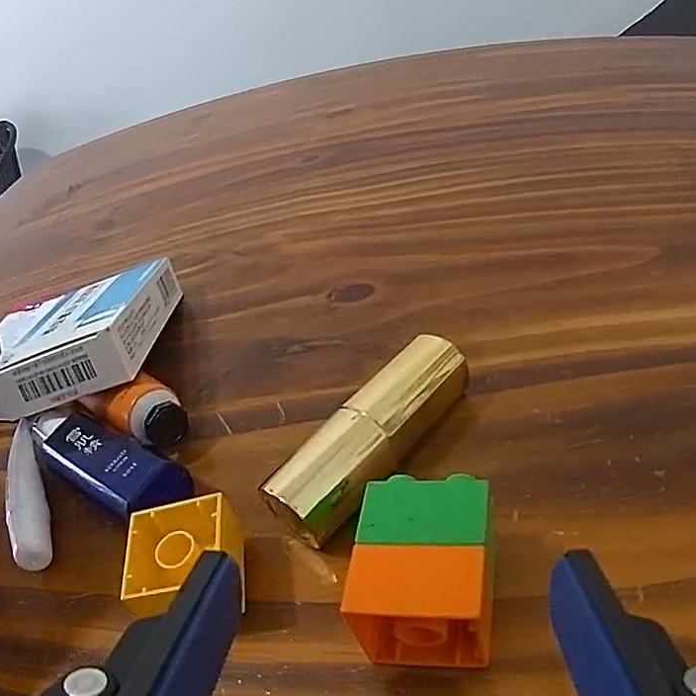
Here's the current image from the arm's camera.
Tell me the move, in the camera's own directions (left/right, up/down, forward/back), that brings the small orange brick located at <418, 603> to where the gold tube located at <375, 429> is.
a) left: 1 centimetre, then down: 4 centimetres, then forward: 6 centimetres
b) left: 1 centimetre, then up: 4 centimetres, then forward: 6 centimetres
b
For grasp planning: is the width of the small orange brick located at <418, 603> less than 1.4 centimetres?
a) No
b) Yes
a
